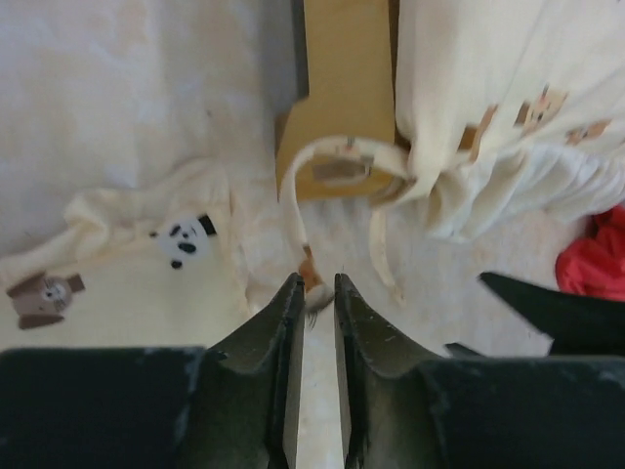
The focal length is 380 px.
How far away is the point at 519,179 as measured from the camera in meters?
0.227

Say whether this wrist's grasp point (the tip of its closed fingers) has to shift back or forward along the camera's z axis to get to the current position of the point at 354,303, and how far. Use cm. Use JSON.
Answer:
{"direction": "back", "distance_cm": 3.6}

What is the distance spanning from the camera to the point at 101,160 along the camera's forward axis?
20.2 centimetres

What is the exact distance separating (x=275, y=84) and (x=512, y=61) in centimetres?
15.5

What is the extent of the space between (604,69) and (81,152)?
11.35 inches

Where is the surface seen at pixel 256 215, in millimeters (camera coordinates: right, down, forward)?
(-41, -13, 255)

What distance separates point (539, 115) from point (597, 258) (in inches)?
17.85

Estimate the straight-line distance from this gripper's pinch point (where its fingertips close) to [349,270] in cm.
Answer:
15.7

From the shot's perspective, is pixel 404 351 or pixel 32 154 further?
pixel 32 154

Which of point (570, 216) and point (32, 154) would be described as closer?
point (32, 154)

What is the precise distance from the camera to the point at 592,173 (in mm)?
318

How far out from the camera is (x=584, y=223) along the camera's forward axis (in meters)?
0.593

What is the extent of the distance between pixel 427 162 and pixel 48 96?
18.7 cm

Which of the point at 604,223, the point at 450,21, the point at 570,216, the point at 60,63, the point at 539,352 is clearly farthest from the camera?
the point at 604,223

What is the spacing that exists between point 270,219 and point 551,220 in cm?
44.1

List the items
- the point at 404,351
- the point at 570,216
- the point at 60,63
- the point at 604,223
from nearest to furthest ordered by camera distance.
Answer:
the point at 404,351
the point at 60,63
the point at 570,216
the point at 604,223

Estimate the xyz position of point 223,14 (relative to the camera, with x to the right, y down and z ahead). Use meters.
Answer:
(-0.060, -0.140, 0.240)

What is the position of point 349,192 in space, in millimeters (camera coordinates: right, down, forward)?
(18, -23, 213)

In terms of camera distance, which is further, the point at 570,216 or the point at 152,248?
the point at 570,216

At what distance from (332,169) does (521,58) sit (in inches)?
3.90

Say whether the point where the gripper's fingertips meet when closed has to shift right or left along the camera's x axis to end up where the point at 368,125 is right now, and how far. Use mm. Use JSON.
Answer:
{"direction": "right", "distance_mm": 24}

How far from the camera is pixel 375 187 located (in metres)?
0.197

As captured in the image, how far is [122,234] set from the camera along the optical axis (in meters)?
0.181

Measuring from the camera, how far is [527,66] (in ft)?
0.536

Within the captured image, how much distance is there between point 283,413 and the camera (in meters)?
0.071

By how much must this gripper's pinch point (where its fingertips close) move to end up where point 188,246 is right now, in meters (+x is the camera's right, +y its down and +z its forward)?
(-0.063, -0.014, 0.034)

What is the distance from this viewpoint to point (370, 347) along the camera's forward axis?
81 mm
